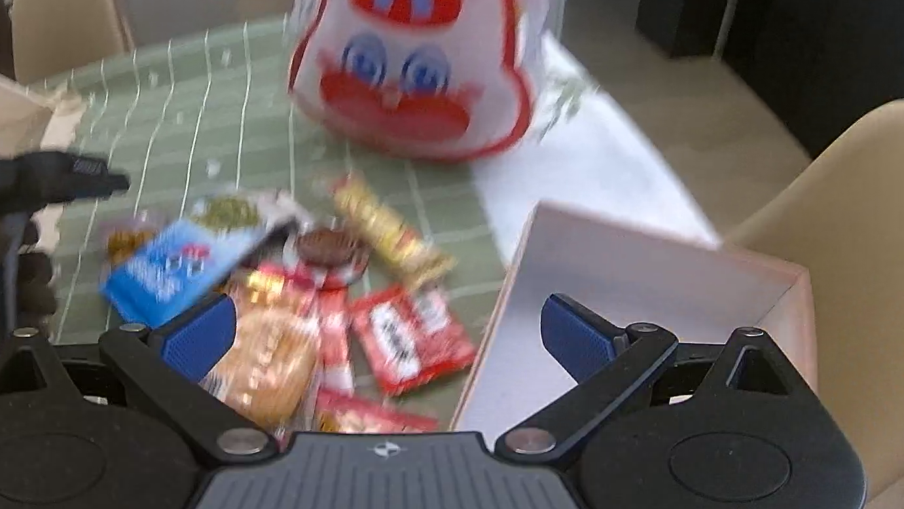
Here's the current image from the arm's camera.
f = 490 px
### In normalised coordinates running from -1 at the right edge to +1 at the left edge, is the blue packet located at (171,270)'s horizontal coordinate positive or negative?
Positive.

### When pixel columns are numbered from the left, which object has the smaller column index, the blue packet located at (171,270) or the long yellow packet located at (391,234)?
The blue packet.

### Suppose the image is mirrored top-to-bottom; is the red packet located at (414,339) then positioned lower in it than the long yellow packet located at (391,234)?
No.

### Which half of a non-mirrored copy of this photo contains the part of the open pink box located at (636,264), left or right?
Right.

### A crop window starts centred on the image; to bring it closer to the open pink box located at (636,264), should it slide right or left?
Right.

